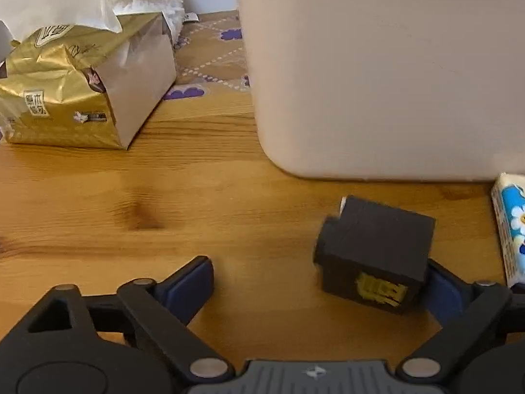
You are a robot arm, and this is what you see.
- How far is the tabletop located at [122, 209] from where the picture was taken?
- 184 mm
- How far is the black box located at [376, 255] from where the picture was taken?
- 128 mm
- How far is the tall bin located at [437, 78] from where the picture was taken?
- 138 mm
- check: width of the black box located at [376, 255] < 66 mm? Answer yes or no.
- Yes
